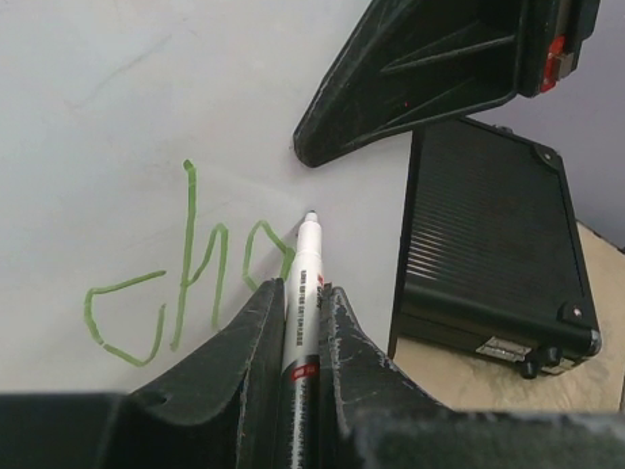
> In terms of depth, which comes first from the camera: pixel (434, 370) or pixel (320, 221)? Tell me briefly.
Pixel (320, 221) is in front.
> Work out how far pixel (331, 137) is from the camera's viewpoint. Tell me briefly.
Depth: 6.6 inches.
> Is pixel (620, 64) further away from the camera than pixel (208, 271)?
Yes
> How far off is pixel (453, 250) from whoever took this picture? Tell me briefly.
The camera is 14.5 inches from pixel (453, 250).
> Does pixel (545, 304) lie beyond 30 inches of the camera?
No
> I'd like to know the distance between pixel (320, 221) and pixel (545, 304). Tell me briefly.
roughly 9.3 inches
